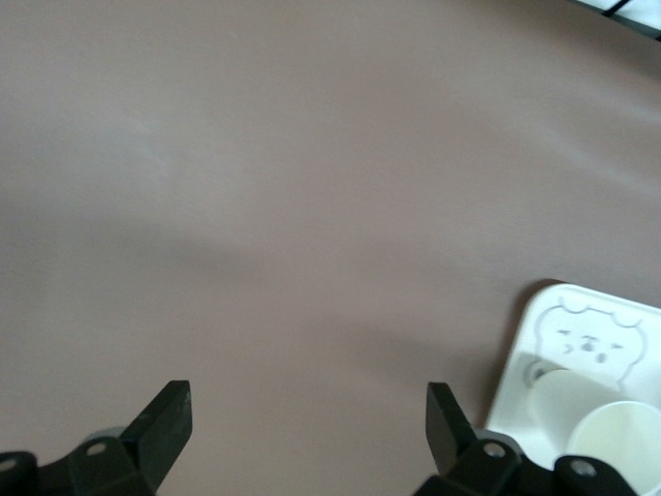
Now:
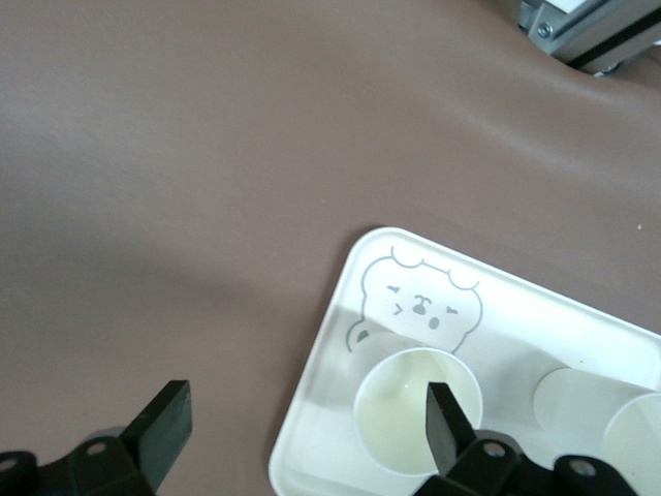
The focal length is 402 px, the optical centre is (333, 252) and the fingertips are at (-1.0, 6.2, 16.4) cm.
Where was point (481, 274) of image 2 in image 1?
[645, 314]
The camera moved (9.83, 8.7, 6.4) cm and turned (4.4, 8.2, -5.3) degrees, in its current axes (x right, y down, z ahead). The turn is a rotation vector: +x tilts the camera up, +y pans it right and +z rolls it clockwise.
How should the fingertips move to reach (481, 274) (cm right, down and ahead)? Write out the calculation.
In image 1: (645, 314)
Lens distortion: small
With the camera's turn undone = (645, 314) rotated by (-4.4, -8.2, 5.3) degrees = (558, 363)
Parallax in y = 363 - 274 = 89 px
Pixels from centre = 363 - 252 = 111 px
Depth = (focal length * move down - pixels from centre * move ahead) / parallax = (402 * 8.7 - 111 * 6.4) / 89 = (3497.4 - 710.4) / 89 = 2787 / 89 = 31.3 cm
Right of the camera = (x - centre x) * depth / focal length = (481 - 333) * 31.3 / 402 = 11.5 cm
Down from the camera = (y - centre y) * depth / focal length = (274 - 252) * 31.3 / 402 = 1.7 cm
From the fingertips = (right, down, depth) - fingertips = (11.5, 1.7, 31.3) - (-1.0, 6.2, 16.4) = (12.5, -4.5, 14.9) cm
Between the fingers? no
